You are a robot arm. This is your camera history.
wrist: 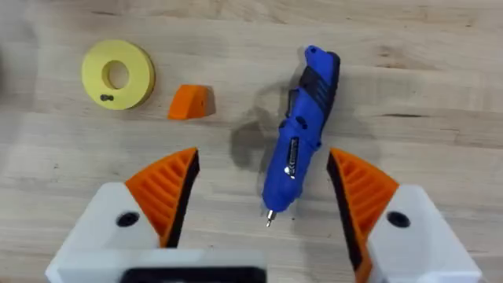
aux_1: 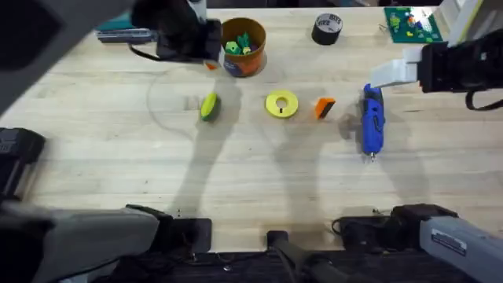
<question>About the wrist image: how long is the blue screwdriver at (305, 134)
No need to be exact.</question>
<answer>0.20 m.</answer>
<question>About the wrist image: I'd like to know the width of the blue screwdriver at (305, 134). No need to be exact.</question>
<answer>0.05 m.</answer>
